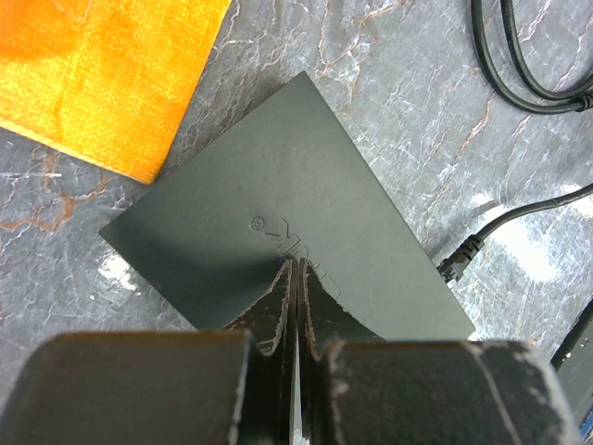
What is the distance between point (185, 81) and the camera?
150 mm

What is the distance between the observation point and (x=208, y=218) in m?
0.14

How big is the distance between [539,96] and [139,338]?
264 mm

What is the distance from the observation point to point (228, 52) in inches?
6.20

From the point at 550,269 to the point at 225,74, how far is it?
24.1 centimetres

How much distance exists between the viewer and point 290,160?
0.483 feet

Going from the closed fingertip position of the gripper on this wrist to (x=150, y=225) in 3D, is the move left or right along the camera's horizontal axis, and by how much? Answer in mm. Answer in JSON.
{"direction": "left", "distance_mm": 54}

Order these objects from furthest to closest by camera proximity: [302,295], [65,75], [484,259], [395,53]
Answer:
[484,259] > [395,53] > [65,75] > [302,295]

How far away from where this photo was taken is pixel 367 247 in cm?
16.4

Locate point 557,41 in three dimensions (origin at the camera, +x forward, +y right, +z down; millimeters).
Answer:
(221, 157, -112)

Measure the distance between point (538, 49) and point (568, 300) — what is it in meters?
0.17

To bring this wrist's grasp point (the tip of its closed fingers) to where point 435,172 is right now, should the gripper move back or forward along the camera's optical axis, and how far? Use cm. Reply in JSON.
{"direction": "forward", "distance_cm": 5.3}

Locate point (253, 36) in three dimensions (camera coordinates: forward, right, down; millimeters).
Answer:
(160, -21, -83)

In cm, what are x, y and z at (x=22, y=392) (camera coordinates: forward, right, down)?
(3.0, -2.4, 1.4)

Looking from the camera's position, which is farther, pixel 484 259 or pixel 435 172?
pixel 484 259

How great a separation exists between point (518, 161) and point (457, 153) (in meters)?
0.05

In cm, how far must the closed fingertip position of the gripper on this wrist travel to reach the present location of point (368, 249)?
3.6

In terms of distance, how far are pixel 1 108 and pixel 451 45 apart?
0.20 metres

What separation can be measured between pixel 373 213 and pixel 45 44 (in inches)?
5.53

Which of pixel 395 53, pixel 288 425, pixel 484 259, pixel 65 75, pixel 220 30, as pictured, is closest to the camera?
pixel 288 425

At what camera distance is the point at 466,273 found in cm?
22.0

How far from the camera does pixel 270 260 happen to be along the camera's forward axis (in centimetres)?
14.9

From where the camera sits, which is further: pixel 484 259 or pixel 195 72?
pixel 484 259

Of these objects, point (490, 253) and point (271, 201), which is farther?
point (490, 253)

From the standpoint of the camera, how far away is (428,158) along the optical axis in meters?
0.20

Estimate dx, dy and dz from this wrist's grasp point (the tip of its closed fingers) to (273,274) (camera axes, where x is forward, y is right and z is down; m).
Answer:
(0.001, -0.010, 0.002)

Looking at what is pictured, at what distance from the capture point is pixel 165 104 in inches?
5.84
